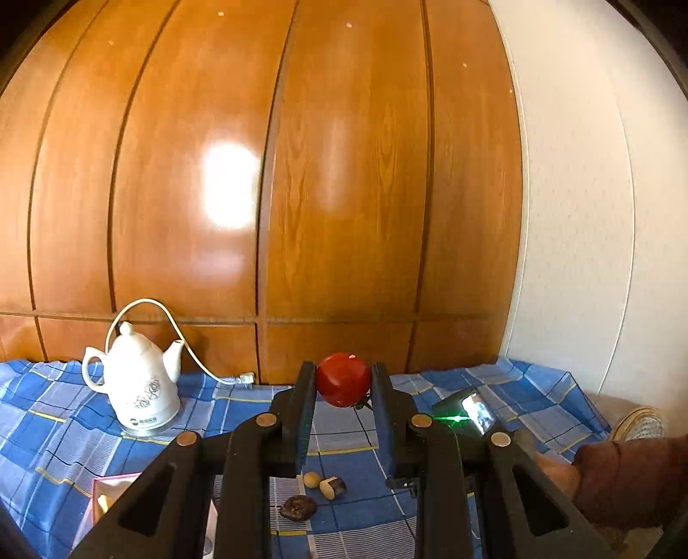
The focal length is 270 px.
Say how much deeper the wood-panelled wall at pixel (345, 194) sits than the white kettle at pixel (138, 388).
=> 0.209 meters.
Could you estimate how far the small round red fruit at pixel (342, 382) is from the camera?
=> 0.109 meters.
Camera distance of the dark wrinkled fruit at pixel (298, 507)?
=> 0.256 meters.
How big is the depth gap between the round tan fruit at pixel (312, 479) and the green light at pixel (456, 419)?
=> 0.097 meters.
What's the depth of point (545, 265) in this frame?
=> 0.625 meters.
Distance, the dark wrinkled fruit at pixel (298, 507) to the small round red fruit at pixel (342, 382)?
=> 0.277 meters.
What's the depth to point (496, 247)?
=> 0.675 meters.
